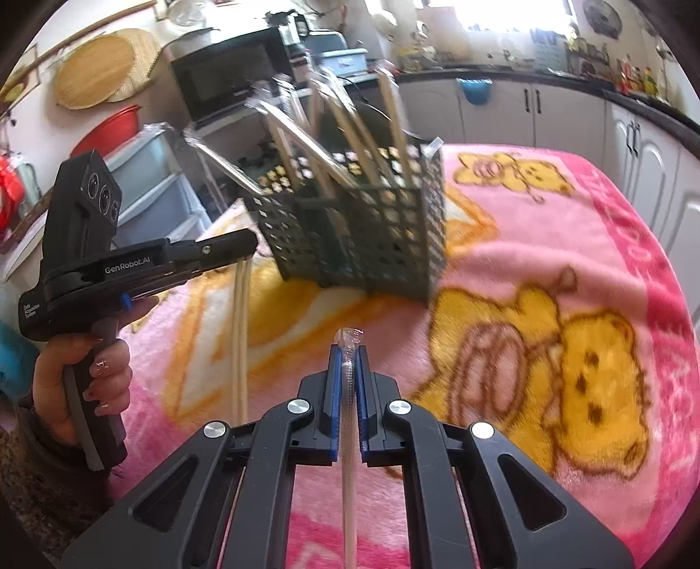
Seen from the camera, pixel (x=502, y=117) lies at a depth of 1.00 metres.
Seen from the camera, pixel (x=146, y=427) lies at a depth of 0.20 metres.
Seen from the camera, pixel (x=414, y=382) lies at a depth of 0.18 metres.
Seen from the camera, pixel (x=165, y=110) lies at a depth of 0.65 metres.
Seen from the camera, pixel (x=388, y=284) lies at a depth of 0.24 metres.
Seen from the camera, pixel (x=304, y=467) lies at a depth of 0.15 metres.
